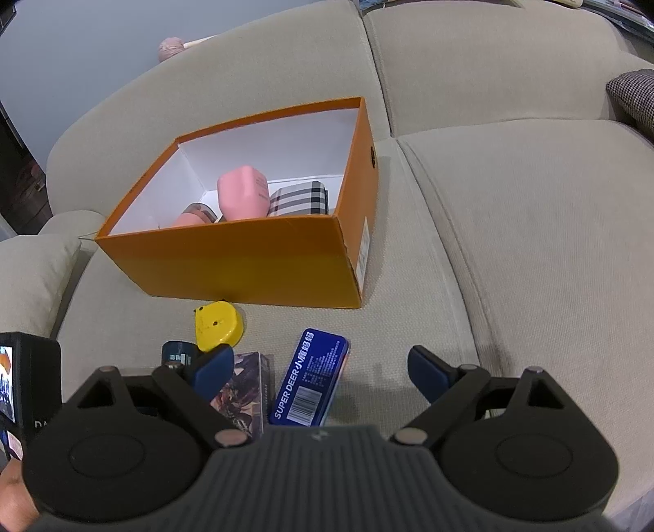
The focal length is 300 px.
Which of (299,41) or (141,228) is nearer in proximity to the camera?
(141,228)

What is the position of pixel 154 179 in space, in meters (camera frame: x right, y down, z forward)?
(-0.242, -0.135, 0.370)

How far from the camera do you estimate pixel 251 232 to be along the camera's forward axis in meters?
0.218

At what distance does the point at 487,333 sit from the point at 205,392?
0.239m

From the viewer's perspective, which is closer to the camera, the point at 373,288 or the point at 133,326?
the point at 373,288

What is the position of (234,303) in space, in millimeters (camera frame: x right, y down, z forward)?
(-98, 32, 321)

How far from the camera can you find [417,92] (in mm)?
481

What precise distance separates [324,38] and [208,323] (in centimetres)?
52.2

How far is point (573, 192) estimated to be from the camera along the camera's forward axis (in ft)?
0.989

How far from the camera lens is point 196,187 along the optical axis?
460 mm

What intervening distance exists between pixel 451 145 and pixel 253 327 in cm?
40.8

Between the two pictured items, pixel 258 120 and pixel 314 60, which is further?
pixel 314 60

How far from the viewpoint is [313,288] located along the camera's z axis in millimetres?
265

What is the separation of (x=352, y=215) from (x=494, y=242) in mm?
173

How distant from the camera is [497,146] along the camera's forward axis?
406 mm

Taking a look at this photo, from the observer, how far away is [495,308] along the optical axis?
9.80 inches

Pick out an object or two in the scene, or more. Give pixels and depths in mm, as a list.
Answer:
- pink tub [243,192]: 264 mm
- sofa [531,229]: 288 mm
- blue tin [313,379]: 239 mm
- orange box [245,262]: 252 mm

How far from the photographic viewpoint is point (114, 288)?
414 millimetres
